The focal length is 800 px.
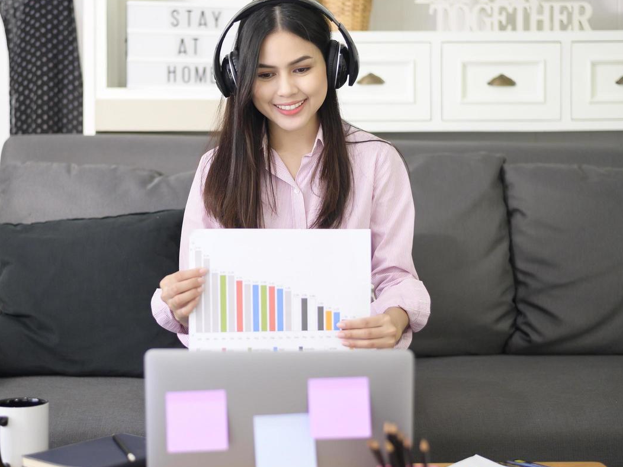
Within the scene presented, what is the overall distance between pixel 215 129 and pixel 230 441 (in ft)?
3.01

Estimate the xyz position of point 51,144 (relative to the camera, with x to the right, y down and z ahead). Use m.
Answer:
(-0.68, -0.23, 2.05)

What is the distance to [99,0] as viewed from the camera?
231 centimetres

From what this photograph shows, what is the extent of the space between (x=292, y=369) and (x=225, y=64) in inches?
30.9

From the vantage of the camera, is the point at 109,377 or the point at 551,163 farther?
the point at 551,163

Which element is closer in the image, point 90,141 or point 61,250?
point 61,250

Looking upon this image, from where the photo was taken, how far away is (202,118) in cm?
235

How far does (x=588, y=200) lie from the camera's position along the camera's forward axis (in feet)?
6.24

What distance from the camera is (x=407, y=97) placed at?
7.84ft

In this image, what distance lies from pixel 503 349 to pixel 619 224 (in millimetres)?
392

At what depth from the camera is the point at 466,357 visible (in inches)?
73.1

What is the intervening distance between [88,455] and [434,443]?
2.24 ft

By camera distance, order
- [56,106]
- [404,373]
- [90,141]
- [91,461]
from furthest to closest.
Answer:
[56,106] > [90,141] > [91,461] > [404,373]

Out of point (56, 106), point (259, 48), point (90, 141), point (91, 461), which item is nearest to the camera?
point (91, 461)

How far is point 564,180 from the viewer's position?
194cm

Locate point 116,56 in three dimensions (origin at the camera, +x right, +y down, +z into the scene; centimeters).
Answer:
(-62, -56, 250)

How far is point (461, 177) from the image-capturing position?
1937 mm

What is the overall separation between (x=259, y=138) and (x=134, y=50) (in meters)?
0.96

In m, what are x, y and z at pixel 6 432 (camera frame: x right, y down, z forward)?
(-0.40, 0.26, 1.02)

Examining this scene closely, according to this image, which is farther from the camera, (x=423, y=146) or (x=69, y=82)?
(x=69, y=82)

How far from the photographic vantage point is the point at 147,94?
2331mm

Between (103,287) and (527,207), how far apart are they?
1001mm

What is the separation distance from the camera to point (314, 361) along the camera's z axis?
81 centimetres
